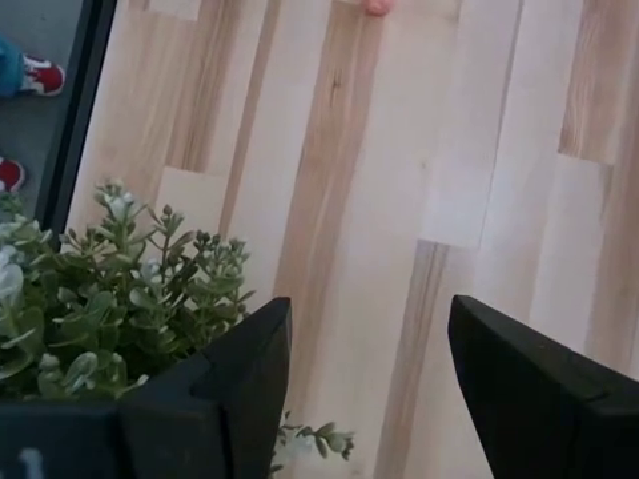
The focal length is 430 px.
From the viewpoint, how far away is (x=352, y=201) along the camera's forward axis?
0.965 feet

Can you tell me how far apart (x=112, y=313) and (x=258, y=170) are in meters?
0.174

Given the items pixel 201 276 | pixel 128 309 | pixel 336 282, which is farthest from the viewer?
pixel 336 282

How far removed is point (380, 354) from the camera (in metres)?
0.290

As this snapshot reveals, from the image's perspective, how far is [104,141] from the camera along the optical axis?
290 millimetres

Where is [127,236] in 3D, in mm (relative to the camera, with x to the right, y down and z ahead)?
(-66, -1, 150)

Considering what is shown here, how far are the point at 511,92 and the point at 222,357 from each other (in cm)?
30.2

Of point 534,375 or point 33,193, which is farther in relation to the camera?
point 33,193

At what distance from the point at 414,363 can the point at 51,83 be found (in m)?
1.161

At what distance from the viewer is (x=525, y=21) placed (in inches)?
11.96

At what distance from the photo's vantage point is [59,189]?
28.7cm

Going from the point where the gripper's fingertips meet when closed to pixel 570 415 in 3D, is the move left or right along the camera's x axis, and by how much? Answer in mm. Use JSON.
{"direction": "right", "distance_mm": 23}

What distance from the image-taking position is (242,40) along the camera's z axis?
0.971 ft

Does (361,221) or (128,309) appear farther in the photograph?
(361,221)

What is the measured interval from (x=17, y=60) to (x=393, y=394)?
118.7 cm

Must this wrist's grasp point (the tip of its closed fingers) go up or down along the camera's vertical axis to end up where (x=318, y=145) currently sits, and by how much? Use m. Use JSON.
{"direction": "up", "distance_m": 0.083}

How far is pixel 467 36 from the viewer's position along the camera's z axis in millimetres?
302

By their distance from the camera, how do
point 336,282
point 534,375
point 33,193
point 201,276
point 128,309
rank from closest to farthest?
point 534,375 < point 128,309 < point 201,276 < point 336,282 < point 33,193

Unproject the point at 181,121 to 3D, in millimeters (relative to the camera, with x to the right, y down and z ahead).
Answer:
(-93, -79, 292)

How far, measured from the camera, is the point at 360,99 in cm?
29.7

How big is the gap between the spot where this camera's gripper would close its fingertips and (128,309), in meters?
0.083

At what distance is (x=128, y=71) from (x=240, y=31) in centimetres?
8.0

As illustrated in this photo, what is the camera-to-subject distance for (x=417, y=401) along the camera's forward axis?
290 millimetres

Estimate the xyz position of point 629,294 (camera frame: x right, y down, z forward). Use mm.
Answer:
(221, 39, 297)

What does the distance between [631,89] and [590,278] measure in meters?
0.141

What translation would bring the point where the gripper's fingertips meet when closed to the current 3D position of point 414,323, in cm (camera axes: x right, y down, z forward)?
(5.2, 3.8, 18.3)

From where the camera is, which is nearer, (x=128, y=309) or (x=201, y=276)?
(x=128, y=309)
